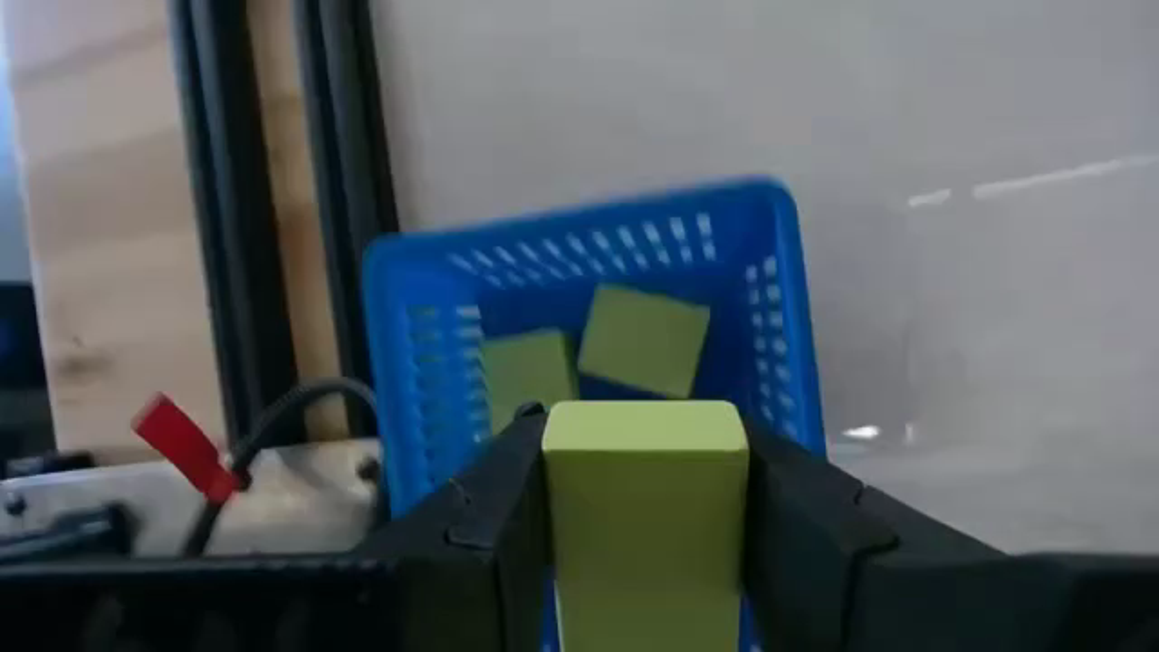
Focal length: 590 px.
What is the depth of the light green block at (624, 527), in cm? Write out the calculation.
Actual span ≈ 2.7 cm
Endpoints: (553, 527), (743, 527)
Span in the image = 743 - 553 = 190 px
Depth = focal length × actual span / span in the image = 590 × 2.7 / 190 = 8.4 cm
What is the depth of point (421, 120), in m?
0.21
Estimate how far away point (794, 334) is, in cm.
13.4
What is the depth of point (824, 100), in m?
0.18
